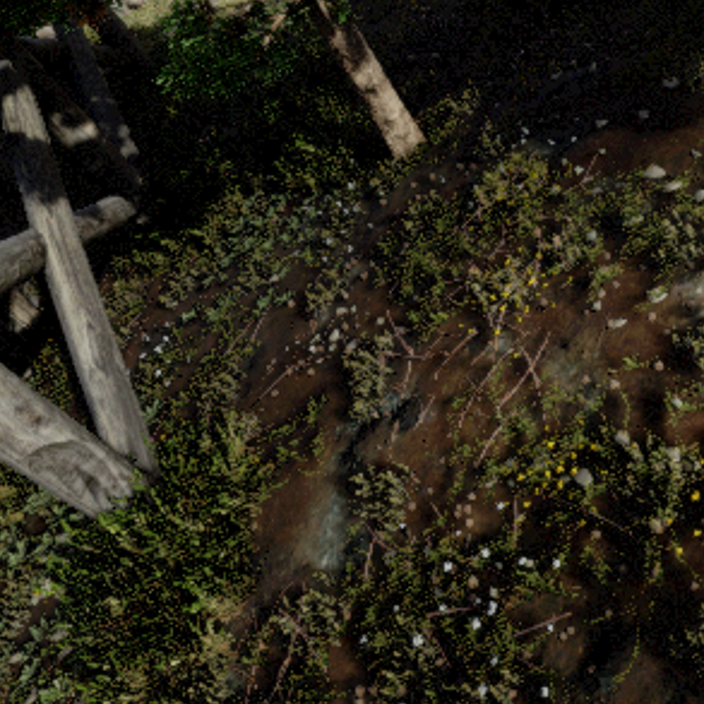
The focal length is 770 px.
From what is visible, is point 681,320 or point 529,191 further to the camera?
point 529,191

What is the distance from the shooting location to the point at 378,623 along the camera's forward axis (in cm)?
468

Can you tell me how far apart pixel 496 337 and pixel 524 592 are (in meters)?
1.71

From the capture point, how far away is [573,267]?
16.8ft

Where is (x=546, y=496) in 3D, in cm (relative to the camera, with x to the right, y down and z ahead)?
(114, 82, 440)

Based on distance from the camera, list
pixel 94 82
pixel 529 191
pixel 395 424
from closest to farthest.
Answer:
pixel 395 424
pixel 529 191
pixel 94 82

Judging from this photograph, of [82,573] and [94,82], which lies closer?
[82,573]

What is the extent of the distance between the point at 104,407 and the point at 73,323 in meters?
0.80

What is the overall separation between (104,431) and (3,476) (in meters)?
2.35

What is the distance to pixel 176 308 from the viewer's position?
876 cm

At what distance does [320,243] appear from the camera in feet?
24.9

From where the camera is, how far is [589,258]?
494cm

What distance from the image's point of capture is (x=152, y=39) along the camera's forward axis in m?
14.4

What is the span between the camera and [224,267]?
8.71 m

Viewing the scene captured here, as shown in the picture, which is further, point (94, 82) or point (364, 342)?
point (94, 82)

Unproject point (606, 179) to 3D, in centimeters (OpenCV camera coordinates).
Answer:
(187, -127, 533)

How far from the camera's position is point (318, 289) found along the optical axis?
6.93 meters

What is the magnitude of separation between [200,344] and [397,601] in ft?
12.8

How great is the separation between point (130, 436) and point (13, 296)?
4809 millimetres

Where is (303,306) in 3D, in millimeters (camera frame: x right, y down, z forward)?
(-386, -435, 7047)

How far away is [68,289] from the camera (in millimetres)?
6762

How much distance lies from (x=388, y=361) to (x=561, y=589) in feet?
7.54

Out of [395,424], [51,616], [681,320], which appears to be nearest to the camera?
[681,320]
